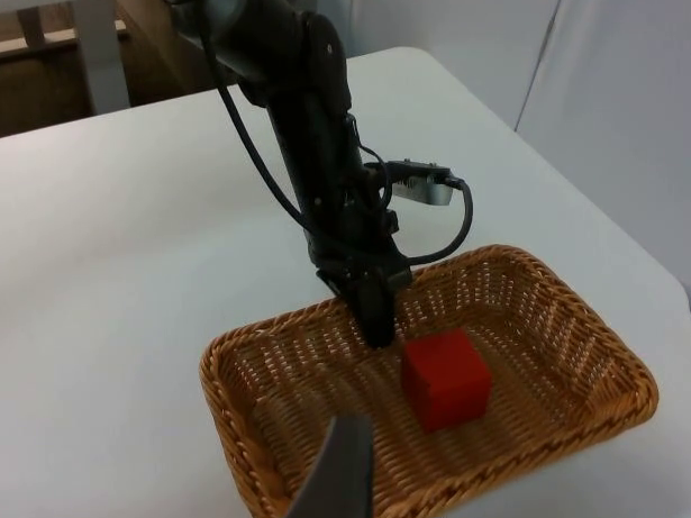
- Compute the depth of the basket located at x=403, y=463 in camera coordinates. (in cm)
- Roughly 51.0 cm
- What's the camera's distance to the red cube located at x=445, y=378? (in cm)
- Roughly 50.1 cm
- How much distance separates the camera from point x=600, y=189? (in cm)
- Roughly 74.7 cm
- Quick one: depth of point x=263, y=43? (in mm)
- Roughly 419 mm
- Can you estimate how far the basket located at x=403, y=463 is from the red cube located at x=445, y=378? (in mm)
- Roughly 73 mm
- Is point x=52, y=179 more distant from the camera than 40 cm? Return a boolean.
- True
